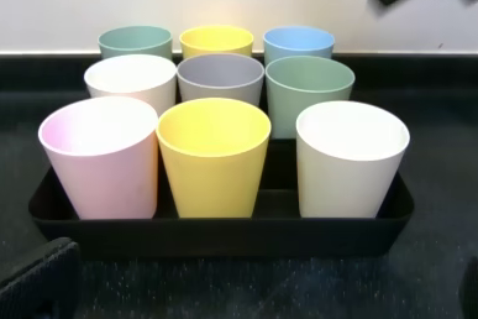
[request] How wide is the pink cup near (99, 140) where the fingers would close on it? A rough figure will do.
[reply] 6cm.
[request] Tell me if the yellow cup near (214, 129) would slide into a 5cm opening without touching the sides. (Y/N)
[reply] N.
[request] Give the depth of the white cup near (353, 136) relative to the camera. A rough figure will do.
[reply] 29cm.
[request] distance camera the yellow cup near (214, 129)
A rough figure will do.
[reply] 30cm.
